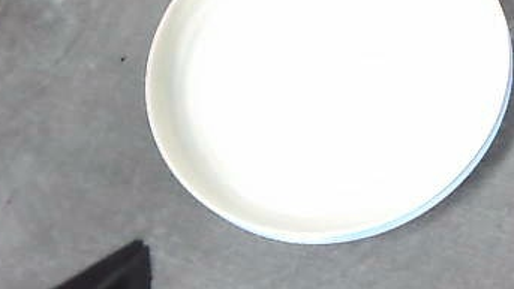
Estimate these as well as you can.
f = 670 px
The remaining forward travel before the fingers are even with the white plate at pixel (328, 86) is 27 cm.
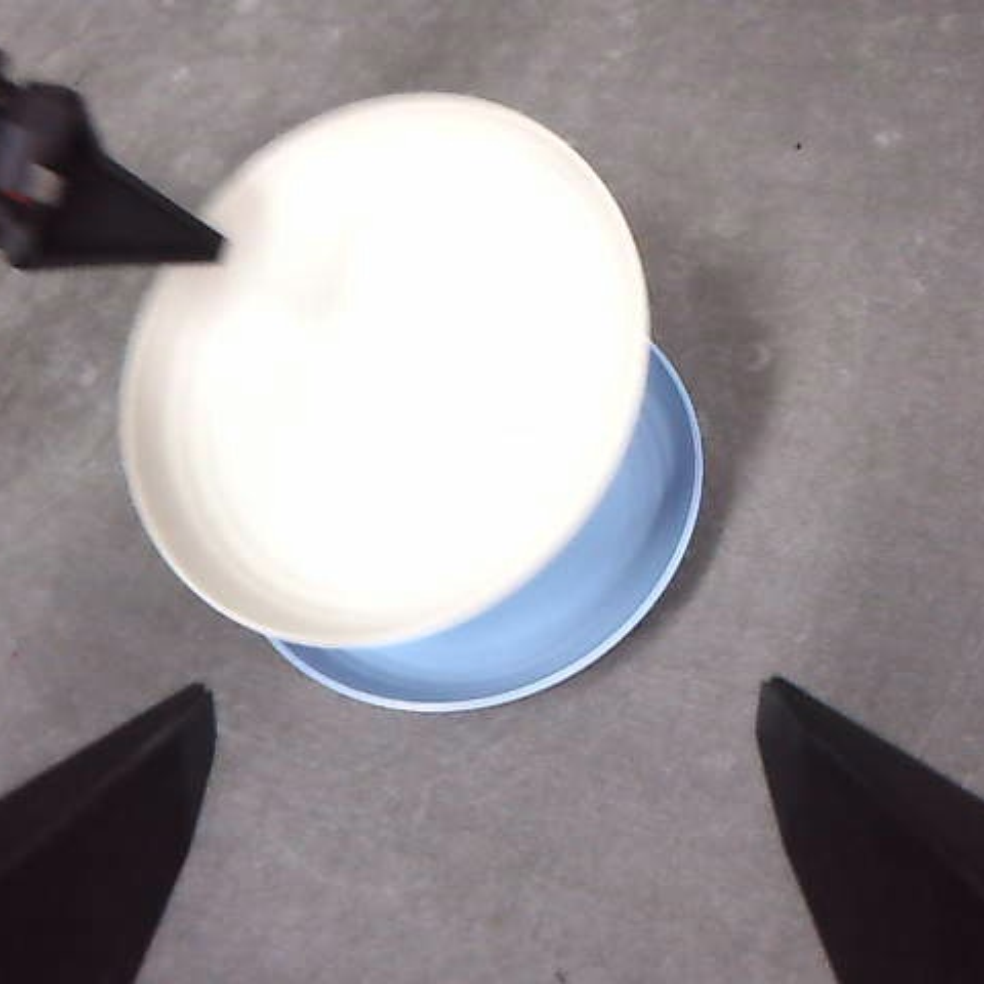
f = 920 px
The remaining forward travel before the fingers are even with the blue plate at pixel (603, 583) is 22 cm.
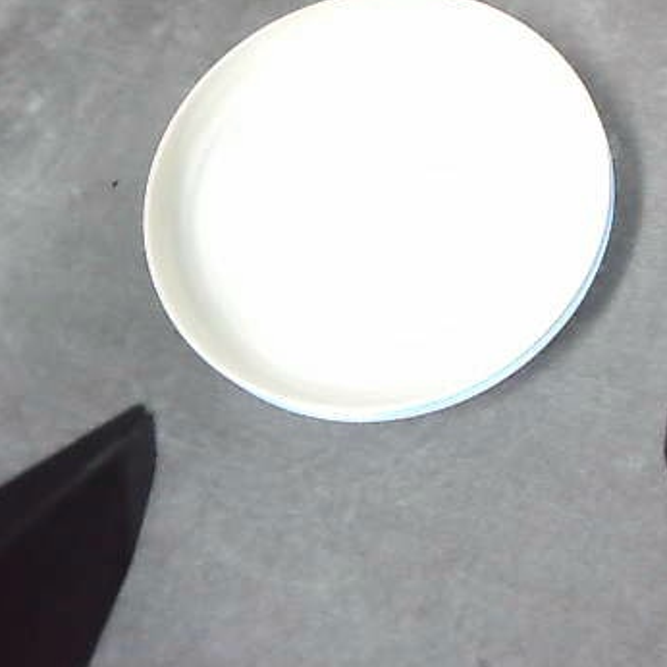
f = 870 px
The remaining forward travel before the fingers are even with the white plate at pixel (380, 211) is 27 cm.
